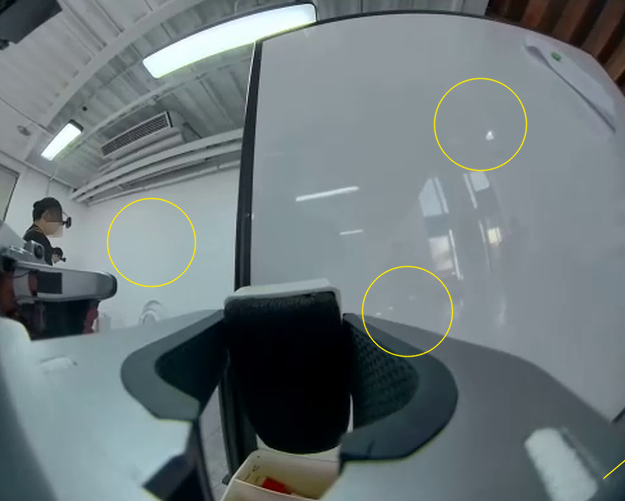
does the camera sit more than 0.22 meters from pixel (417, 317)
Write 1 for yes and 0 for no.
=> 0
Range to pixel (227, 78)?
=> 1.17 meters.
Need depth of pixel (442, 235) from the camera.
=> 0.18 meters.
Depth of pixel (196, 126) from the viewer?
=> 1.66 meters.
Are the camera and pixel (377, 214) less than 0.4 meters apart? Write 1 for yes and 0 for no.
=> 1
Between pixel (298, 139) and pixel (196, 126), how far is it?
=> 2.29 meters.
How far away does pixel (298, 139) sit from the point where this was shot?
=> 0.22 meters.
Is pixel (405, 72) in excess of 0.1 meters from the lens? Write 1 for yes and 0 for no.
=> 1
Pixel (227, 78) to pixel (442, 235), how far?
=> 1.95 meters.
